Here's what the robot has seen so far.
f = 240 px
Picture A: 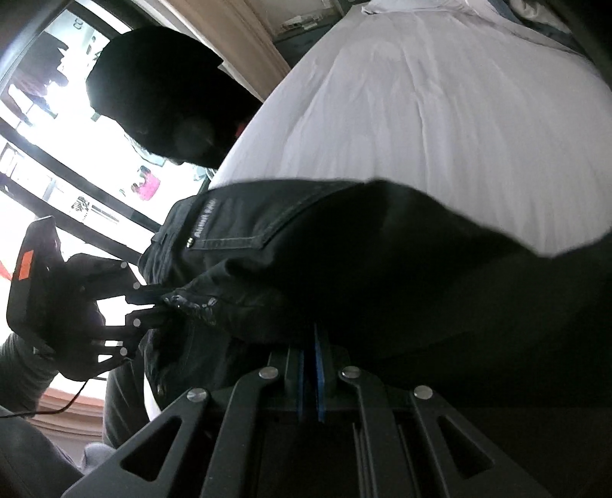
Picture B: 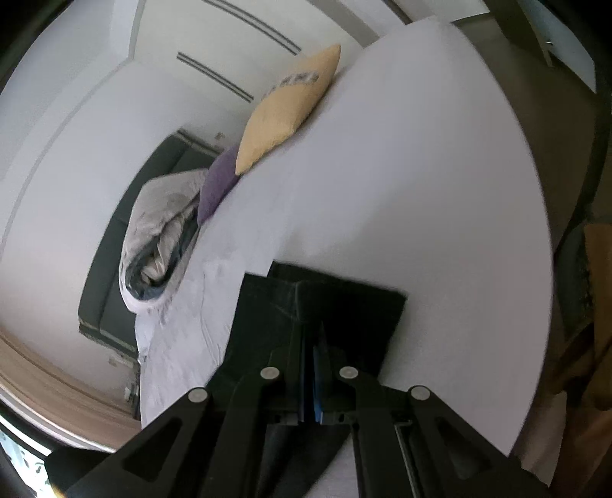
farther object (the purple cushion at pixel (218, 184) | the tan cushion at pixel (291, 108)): the purple cushion
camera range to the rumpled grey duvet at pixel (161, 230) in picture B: 98.9 centimeters
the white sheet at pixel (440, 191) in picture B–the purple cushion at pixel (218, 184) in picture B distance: 89.6 centimeters
